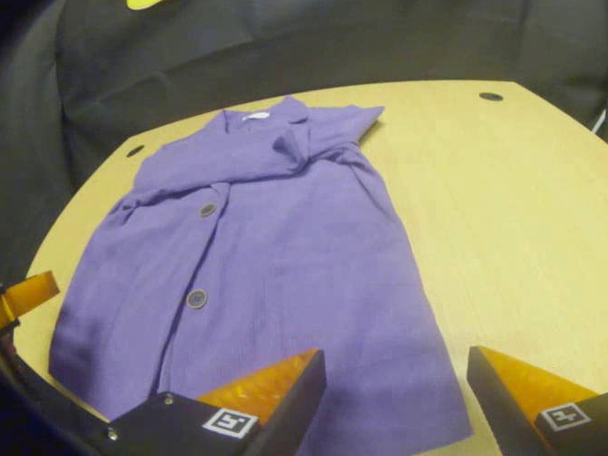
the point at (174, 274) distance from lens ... 28.5 centimetres.
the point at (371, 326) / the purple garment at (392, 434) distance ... 9.3 centimetres.
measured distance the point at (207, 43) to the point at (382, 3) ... 42.6 centimetres.
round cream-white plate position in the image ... Not in view.
